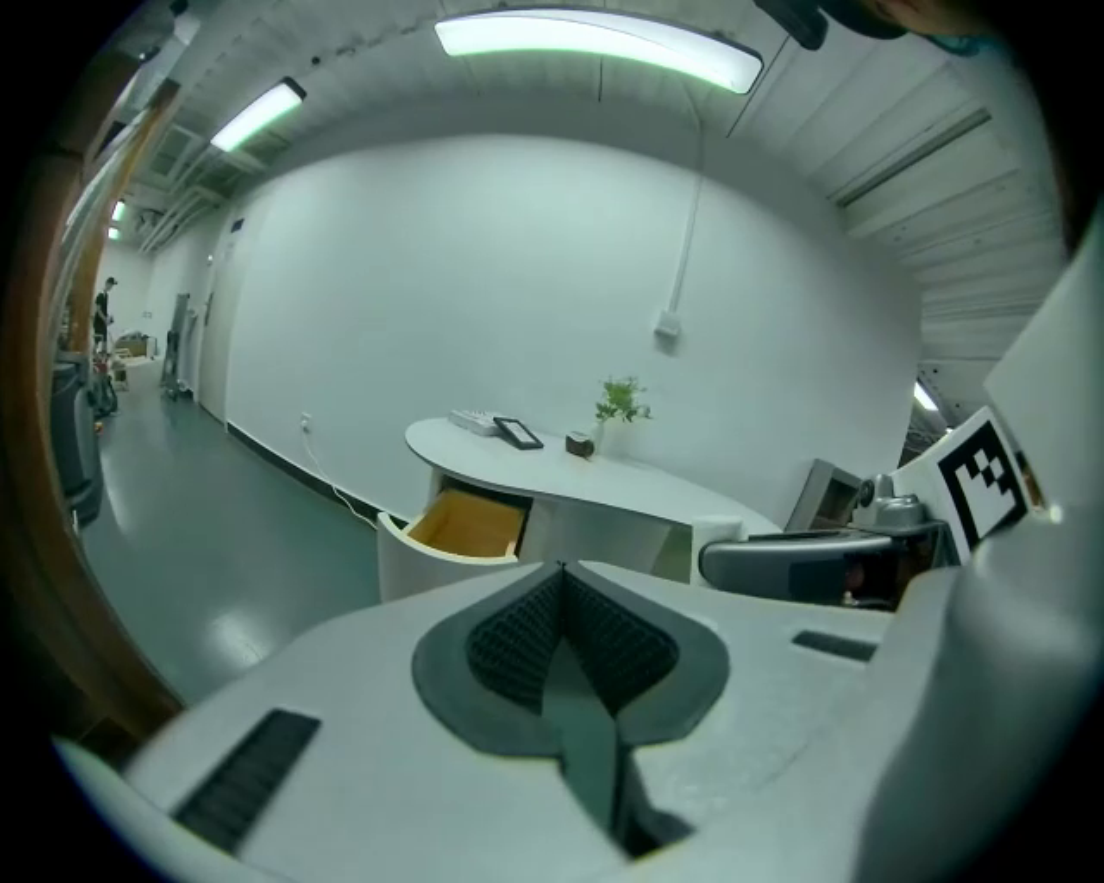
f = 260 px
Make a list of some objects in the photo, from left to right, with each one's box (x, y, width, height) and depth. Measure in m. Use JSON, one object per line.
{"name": "white chair", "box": [376, 505, 142, 97], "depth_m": 0.356}
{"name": "black picture frame", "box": [493, 417, 52, 33], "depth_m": 0.815}
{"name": "green potted plant", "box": [593, 376, 59, 79], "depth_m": 0.910}
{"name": "white wall outlet", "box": [654, 310, 27, 30], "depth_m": 0.950}

